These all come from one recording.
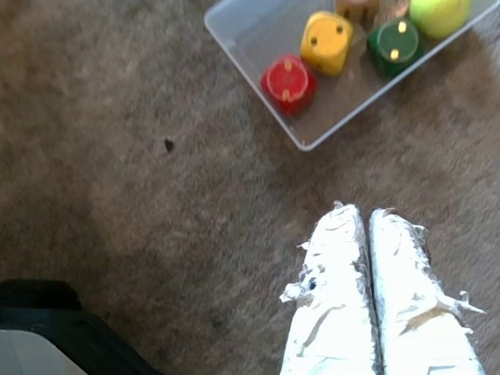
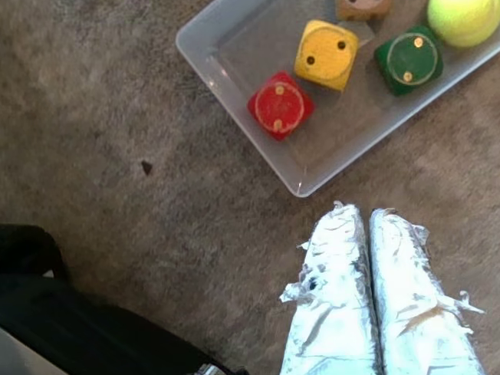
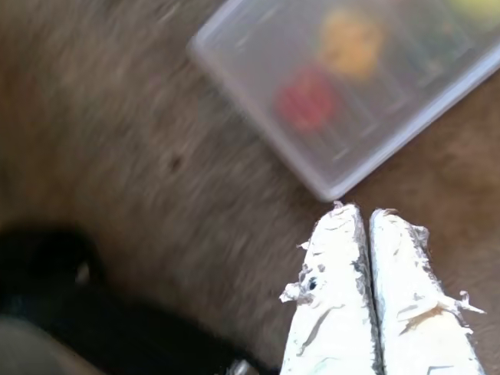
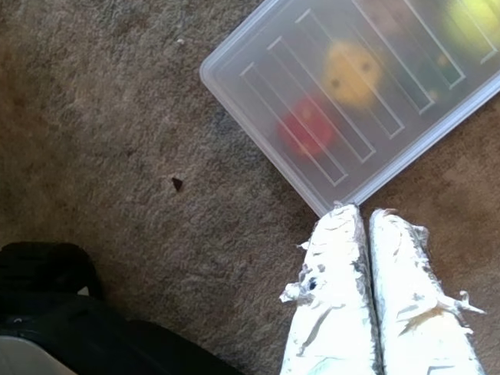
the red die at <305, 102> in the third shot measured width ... 5.2 centimeters
